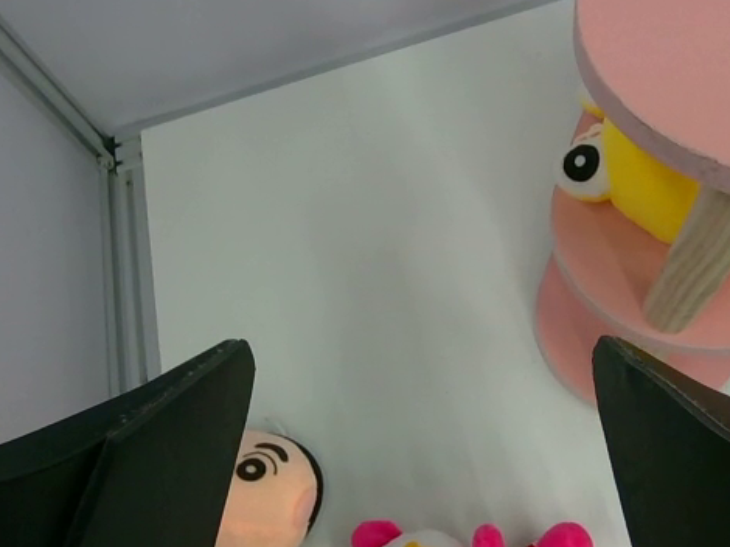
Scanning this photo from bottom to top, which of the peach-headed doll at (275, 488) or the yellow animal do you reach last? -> The yellow animal
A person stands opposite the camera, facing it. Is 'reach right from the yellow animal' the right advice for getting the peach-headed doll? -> Yes
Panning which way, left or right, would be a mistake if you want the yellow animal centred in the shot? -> Left
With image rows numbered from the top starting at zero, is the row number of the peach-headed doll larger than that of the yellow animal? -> Yes
